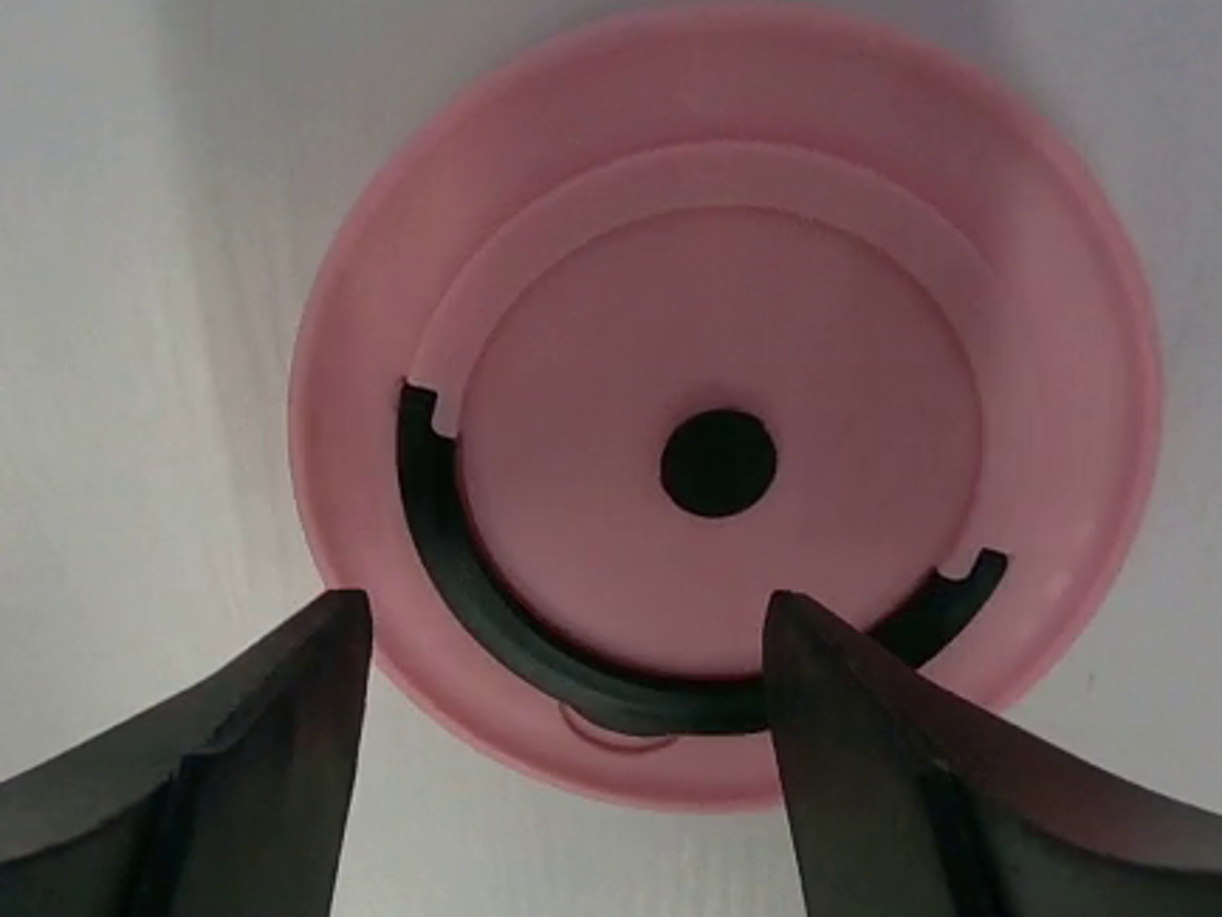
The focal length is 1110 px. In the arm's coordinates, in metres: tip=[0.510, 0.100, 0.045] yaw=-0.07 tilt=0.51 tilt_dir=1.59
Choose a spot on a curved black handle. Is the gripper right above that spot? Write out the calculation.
Curved black handle: pixel (630, 701)
Where the gripper would land: (569, 556)
Error right in the image ≈ 0.009 m
Error up in the image ≈ -0.023 m
Image right, in the arm's axes = (cos(yaw), sin(yaw)) = (cos(-0.07), sin(-0.07)) = (0.998, -0.070)
Image up, in the arm's axes = (-sin(yaw), cos(yaw)) = (0.070, 0.998)
Move = error right · image right + error up · image up = 0.009 · (0.998, -0.070) + (-0.023) · (0.070, 0.998) = (0.007, -0.024) m
Target = tip + move = (0.510, 0.100) + (0.007, -0.024) = (0.517, 0.076) m
Length of the move = √(0.007² + (-0.024)²) = 0.025 m
Lined up (within 0.02 m)? 0.025 ≥ 0.02, so no
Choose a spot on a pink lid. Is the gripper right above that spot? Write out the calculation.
Pink lid: pixel (763, 235)
Where the gripper would land: (569, 556)
Error right in the image ≈ 0.026 m
Error up in the image ≈ 0.048 m
Image right, in the arm's axes = (cos(yaw), sin(yaw)) = (cos(-0.07), sin(-0.07)) = (0.998, -0.070)
Image up, in the arm's axes = (-sin(yaw), cos(yaw)) = (0.070, 0.998)
Move = error right · image right + error up · image up = 0.026 · (0.998, -0.070) + 0.048 · (0.070, 0.998) = (0.029, 0.046) m
Target = tip + move = (0.510, 0.100) + (0.029, 0.046) = (0.539, 0.146) m
Length of the move = √(0.029² + 0.046²) = 0.054 m
Lined up (within 0.02 m)? 0.054 ≥ 0.02, so no
